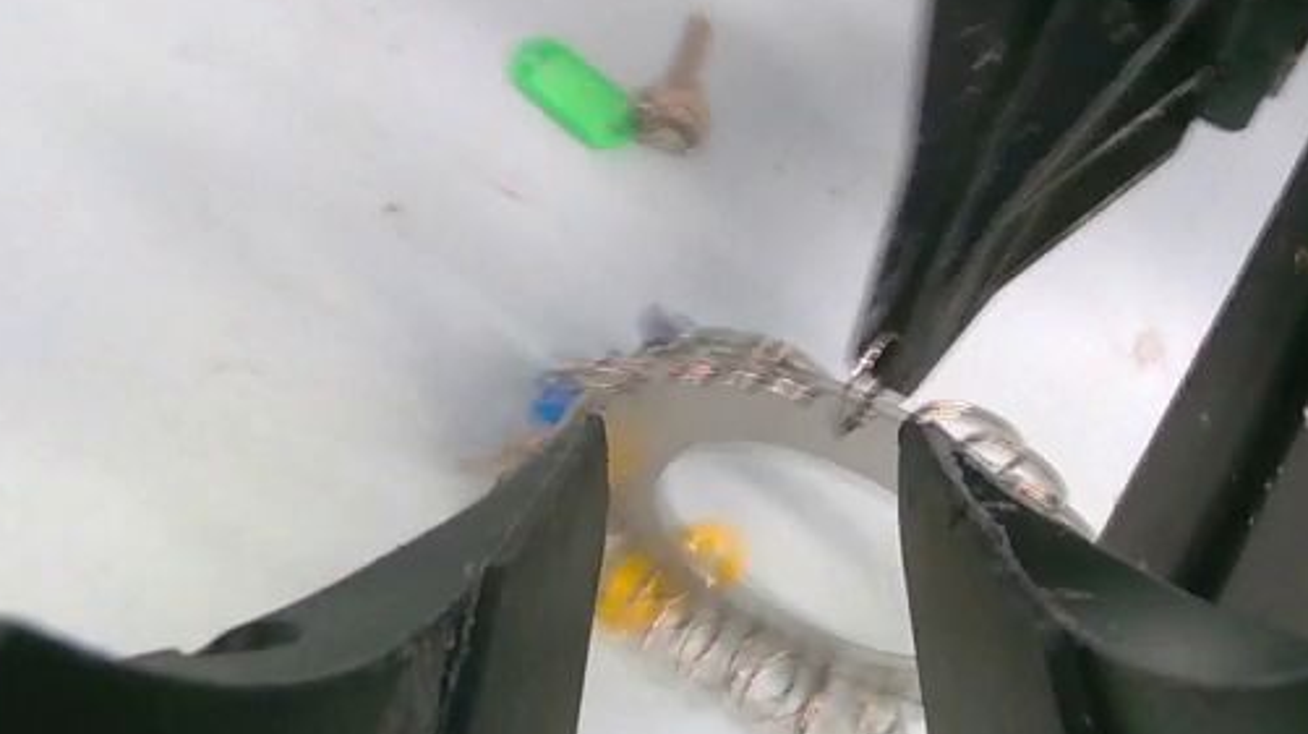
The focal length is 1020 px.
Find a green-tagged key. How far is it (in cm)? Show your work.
Location: (557, 79)
Endpoints: (518, 48), (630, 138)
Size in pixels = sqrt((630 - 518)**2 + (138 - 48)**2) = 144 px
Actual size ~ 5.0 cm
Depth = focal length * actual size / size in pixels = 1020 * 5.0 / 144 = 35.4 cm
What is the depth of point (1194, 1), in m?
0.14
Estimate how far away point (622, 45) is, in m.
0.35
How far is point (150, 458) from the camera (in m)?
0.29
